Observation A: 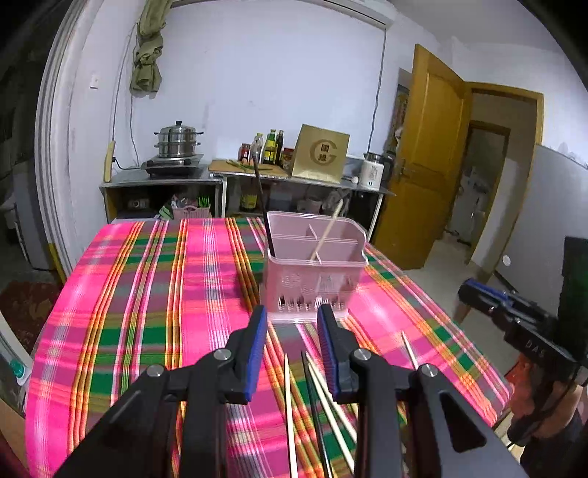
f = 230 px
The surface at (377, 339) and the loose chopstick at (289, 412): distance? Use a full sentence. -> Measured point to point, the surface at (377, 339) and the loose chopstick at (289, 412) are 0.19 meters apart.
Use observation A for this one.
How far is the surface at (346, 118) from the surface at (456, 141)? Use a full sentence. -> Going straight from the surface at (346, 118) to the surface at (456, 141) covers 1.01 meters.
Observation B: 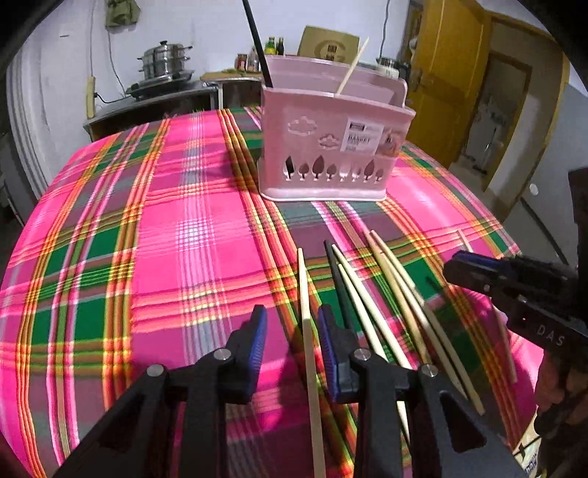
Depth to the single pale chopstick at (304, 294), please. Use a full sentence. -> The picture puts the single pale chopstick at (304, 294) at a depth of 0.15 meters.
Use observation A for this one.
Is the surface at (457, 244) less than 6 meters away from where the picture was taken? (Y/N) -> Y
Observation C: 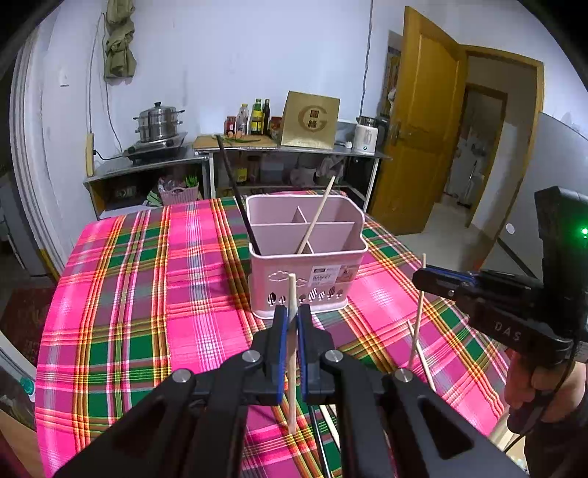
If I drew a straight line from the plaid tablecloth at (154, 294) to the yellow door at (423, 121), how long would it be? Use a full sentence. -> The distance separating the plaid tablecloth at (154, 294) and the yellow door at (423, 121) is roughly 1.83 meters.
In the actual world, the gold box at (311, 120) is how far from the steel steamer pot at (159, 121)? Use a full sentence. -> The steel steamer pot at (159, 121) lies at a distance from the gold box at (311, 120) of about 0.81 meters.
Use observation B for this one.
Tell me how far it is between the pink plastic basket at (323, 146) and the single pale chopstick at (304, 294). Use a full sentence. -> The direct distance between the pink plastic basket at (323, 146) and the single pale chopstick at (304, 294) works out to 0.13 meters.
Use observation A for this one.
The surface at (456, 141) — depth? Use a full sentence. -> The z-distance from the camera to the surface at (456, 141) is 1.39 meters.
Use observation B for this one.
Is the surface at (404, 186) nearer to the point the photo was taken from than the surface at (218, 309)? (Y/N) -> N
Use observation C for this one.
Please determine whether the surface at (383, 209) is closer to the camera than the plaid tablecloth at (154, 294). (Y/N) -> N
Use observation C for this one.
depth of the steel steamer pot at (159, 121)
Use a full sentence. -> The z-distance from the camera to the steel steamer pot at (159, 121) is 0.90 meters.
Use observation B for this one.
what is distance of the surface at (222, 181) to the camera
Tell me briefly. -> The camera depth at the surface at (222, 181) is 0.23 meters.
